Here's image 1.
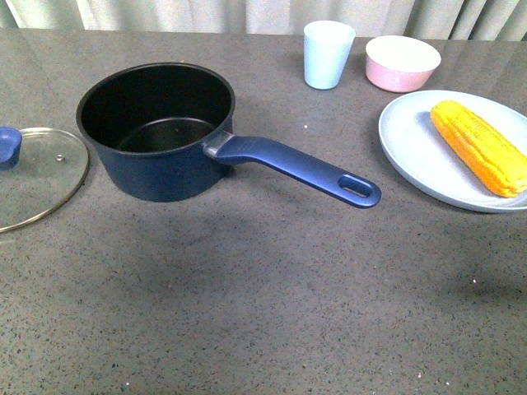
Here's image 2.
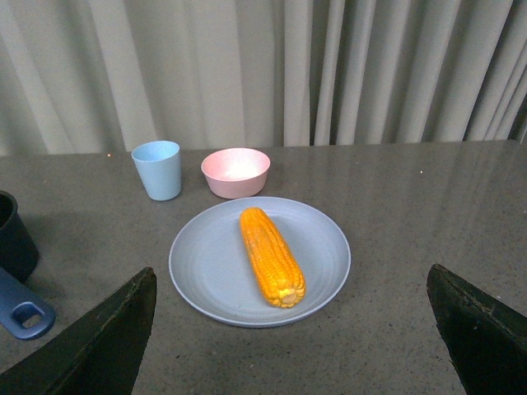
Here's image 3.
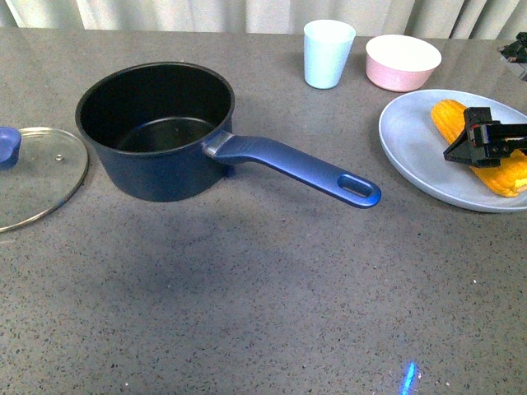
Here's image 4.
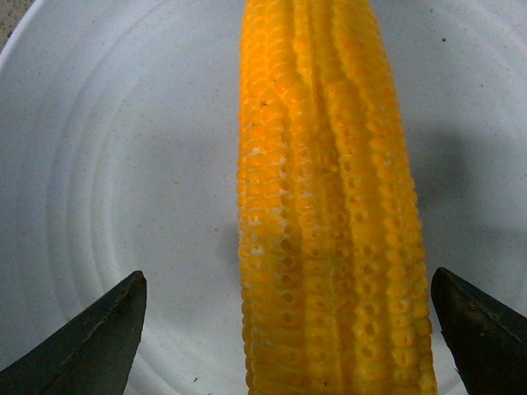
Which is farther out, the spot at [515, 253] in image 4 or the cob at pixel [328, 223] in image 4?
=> The spot at [515, 253] in image 4.
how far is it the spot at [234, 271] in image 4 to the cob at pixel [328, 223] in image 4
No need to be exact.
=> That's roughly 55 millimeters.
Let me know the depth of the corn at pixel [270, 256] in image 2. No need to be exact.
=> Depth: 369 millimeters.
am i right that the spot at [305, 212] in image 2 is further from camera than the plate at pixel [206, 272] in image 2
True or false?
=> true
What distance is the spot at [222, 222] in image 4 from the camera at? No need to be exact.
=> Looks like 125 millimeters.
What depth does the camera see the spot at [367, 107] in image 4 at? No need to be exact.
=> Estimated at 85 millimeters.
